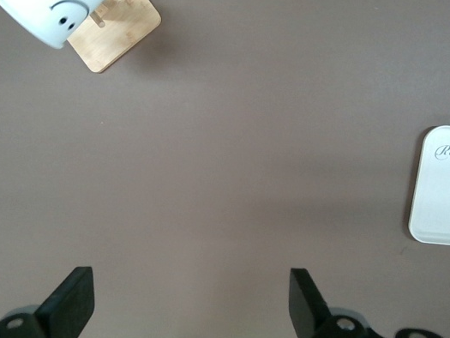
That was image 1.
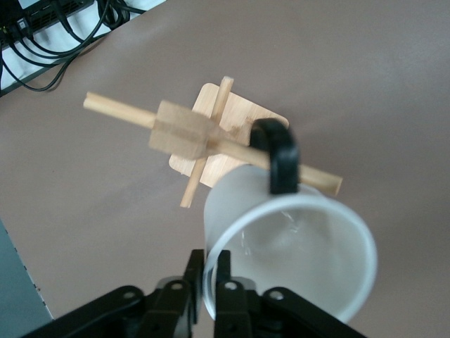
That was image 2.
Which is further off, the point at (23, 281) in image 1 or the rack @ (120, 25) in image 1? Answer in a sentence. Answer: For the point at (23, 281) in image 1 versus the rack @ (120, 25) in image 1, the deeper object is the point at (23, 281) in image 1.
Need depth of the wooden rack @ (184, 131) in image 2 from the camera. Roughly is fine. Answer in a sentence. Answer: The estimated depth of the wooden rack @ (184, 131) in image 2 from the camera is 14 centimetres.
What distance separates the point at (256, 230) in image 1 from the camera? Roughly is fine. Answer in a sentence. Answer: The point at (256, 230) in image 1 sits 65 centimetres from the camera.
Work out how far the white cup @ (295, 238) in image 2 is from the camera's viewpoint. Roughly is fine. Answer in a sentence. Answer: Seen from the camera, the white cup @ (295, 238) in image 2 lies at a depth of 22 centimetres.
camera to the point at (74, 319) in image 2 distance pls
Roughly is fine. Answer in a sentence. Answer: The estimated depth of the point at (74, 319) in image 2 from the camera is 9 centimetres.
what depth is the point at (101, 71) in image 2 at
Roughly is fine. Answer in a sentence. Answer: The distance between the lens and the point at (101, 71) in image 2 is 49 centimetres.
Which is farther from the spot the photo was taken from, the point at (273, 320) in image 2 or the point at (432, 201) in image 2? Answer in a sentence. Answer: Of the two, the point at (273, 320) in image 2 and the point at (432, 201) in image 2, the farther is the point at (432, 201) in image 2.
